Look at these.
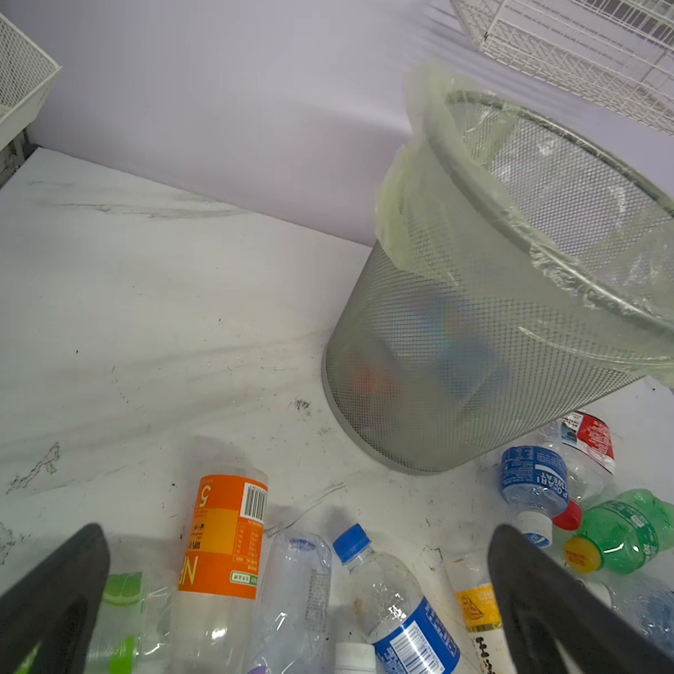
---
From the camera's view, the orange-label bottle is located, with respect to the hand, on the left.
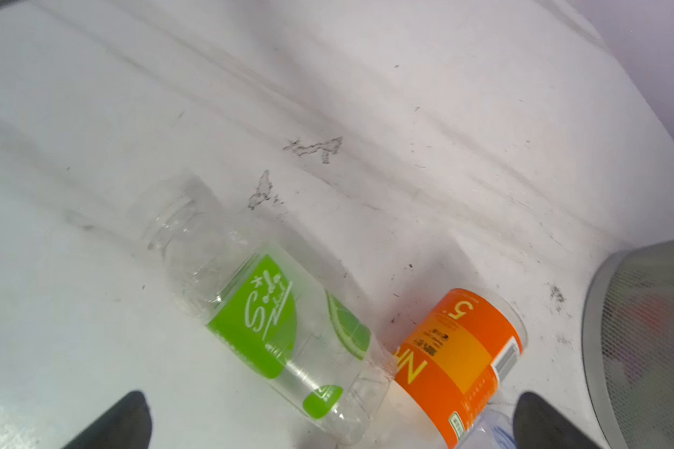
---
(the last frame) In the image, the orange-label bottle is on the right.
